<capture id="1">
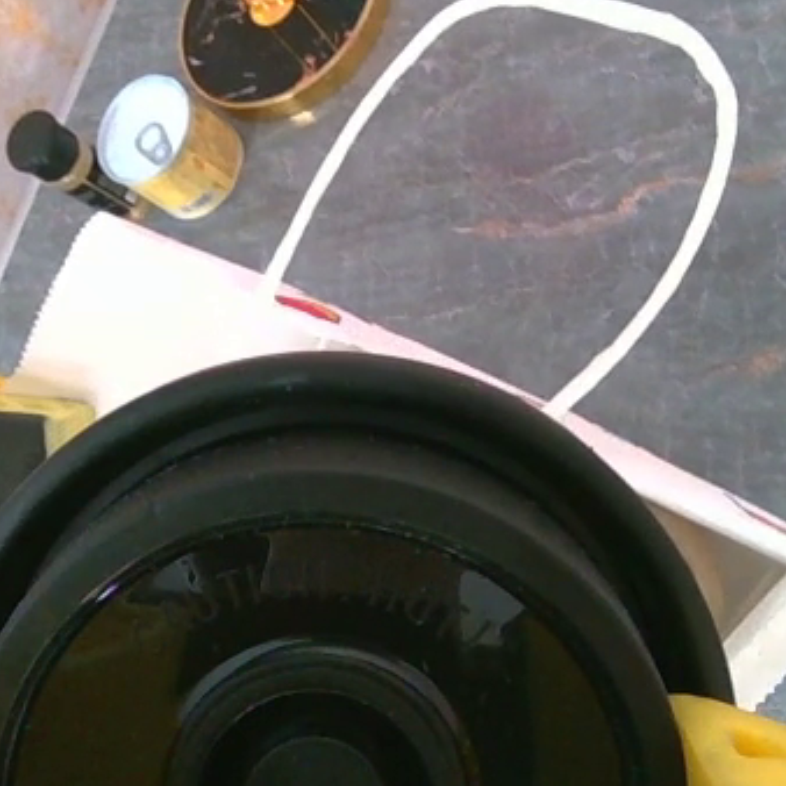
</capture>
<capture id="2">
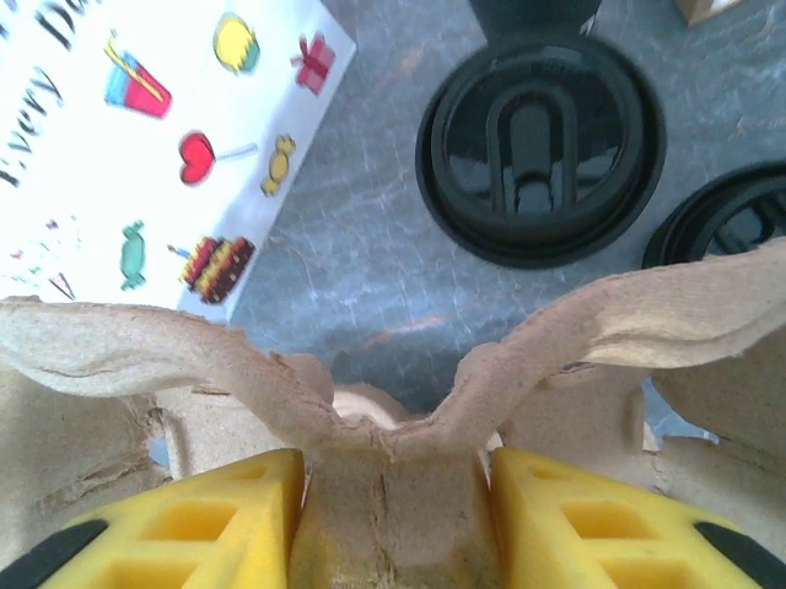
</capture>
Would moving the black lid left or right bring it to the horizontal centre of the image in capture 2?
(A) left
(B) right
A
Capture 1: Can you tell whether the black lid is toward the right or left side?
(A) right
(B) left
B
